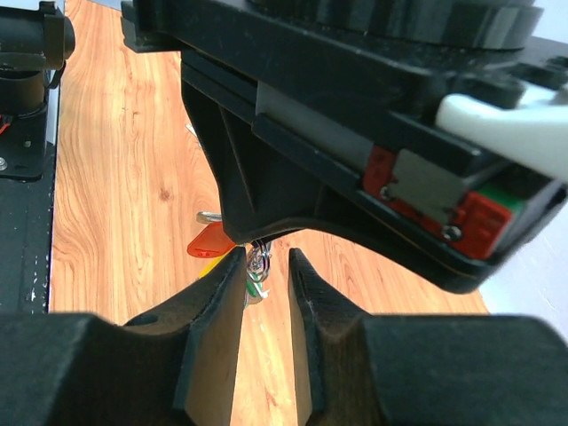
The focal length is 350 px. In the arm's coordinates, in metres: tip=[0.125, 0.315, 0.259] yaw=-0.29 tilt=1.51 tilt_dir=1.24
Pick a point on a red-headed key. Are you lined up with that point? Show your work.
Red-headed key: at (211, 243)
Going straight down, the gripper lands at: (266, 256)
Error right in the image ≈ -0.014 m
Error up in the image ≈ 0.021 m
Image right, in the arm's axes = (cos(yaw), sin(yaw)) = (cos(-0.29), sin(-0.29)) = (0.958, -0.286)
Image up, in the arm's axes = (-sin(yaw), cos(yaw)) = (0.286, 0.958)
Move = error right × image right + error up × image up = -0.014 × (0.958, -0.286) + 0.021 × (0.286, 0.958) = (-0.007, 0.024) m
Target = tip + move = (0.125, 0.315) + (-0.007, 0.024) = (0.118, 0.339) m
Length of the move = √((-0.007)² + 0.024²) = 0.025 m
Lined up (within 0.02 m)? 0.025 ≥ 0.02, so no
